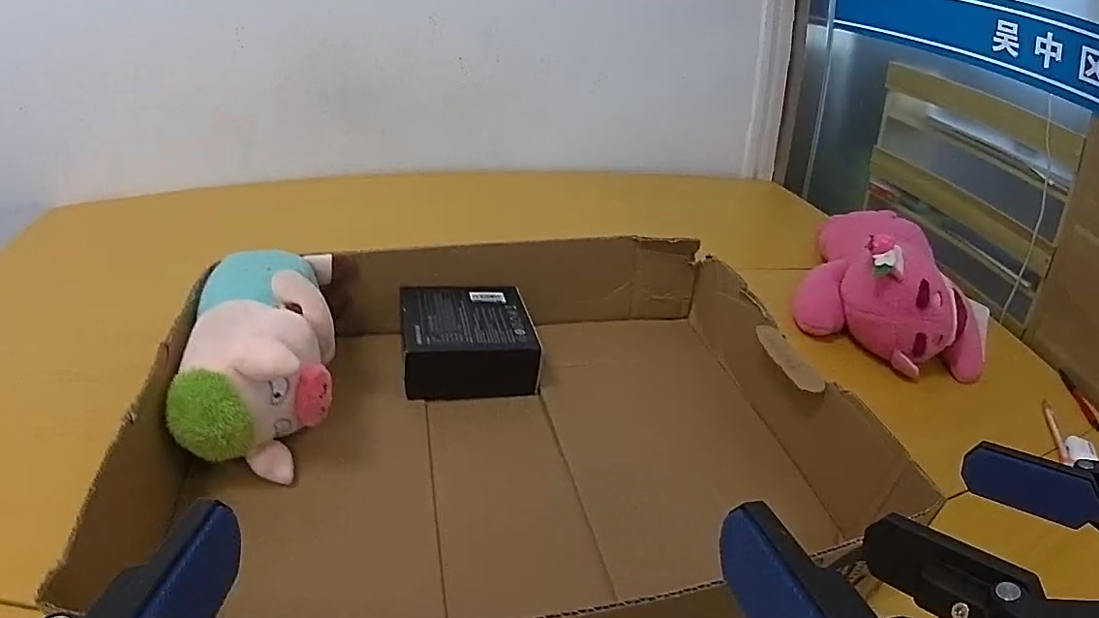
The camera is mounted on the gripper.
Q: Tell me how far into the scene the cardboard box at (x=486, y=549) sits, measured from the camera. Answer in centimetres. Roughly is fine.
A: approx. 32 centimetres
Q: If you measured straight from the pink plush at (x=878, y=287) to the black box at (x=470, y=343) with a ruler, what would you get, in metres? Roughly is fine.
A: approx. 0.40 metres
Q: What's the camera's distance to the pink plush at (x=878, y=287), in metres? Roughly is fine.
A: approx. 0.48 metres
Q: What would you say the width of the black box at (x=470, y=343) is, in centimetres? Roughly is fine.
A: approx. 10 centimetres
